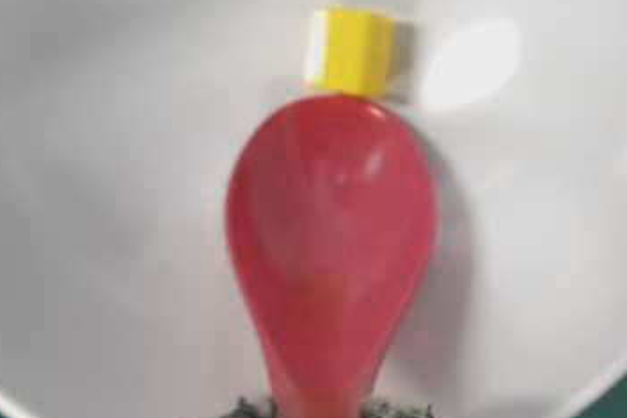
Q: Grasp planning: width of the yellow block?
A: 0.7 inches
Q: Camera distance of the yellow block?
A: 8.5 inches
Q: What's the camera's distance to the bowl?
A: 8.6 inches
Q: What's the length of the vector from the spoon at pixel (329, 253) to the bowl at pixel (43, 200)?
A: 2.2 inches
